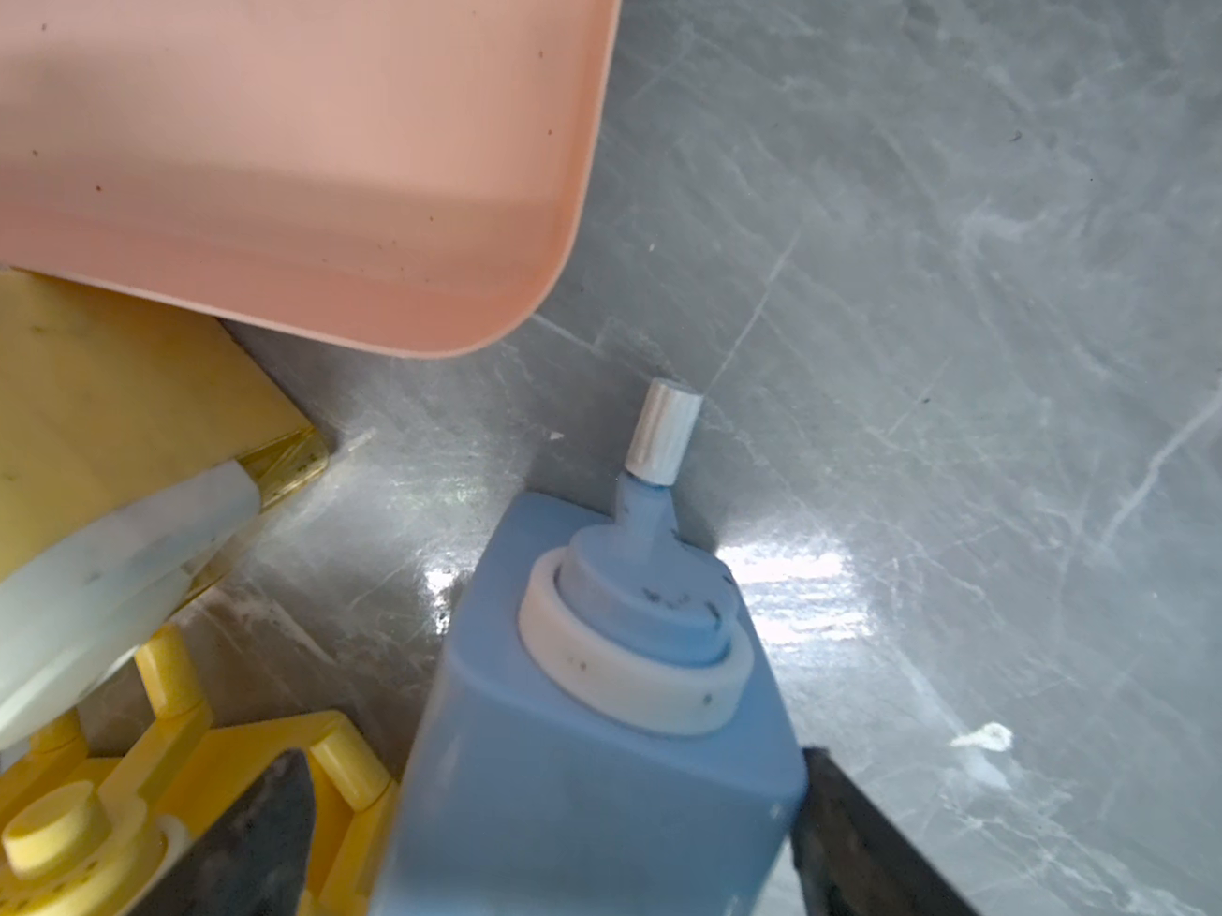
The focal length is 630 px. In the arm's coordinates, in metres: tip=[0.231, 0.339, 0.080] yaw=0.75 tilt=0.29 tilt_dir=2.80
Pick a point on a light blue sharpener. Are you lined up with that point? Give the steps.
Light blue sharpener: at (585, 829)
Going straight down, the gripper lands at: (555, 785)
Error right in the picture ~ 0.006 m
Error up in the picture ~ 0.004 m
Picture right, in the arm's axes = (cos(yaw), sin(yaw)) = (cos(0.75), sin(0.75)) = (0.732, 0.682)
Picture up, in the arm's axes = (-sin(yaw), cos(yaw)) = (-0.682, 0.732)
Move = error right * picture right + error up * picture up = 0.006 * (0.732, 0.682) + 0.004 * (-0.682, 0.732) = (0.002, 0.007) m
Target = tip + move = (0.231, 0.339) + (0.002, 0.007) = (0.233, 0.346) m
Distance to move = sqrt(0.002**2 + 0.007**2) = 0.007 m
Lined up (within 0.02 m)? 0.007 < 0.02, so yes
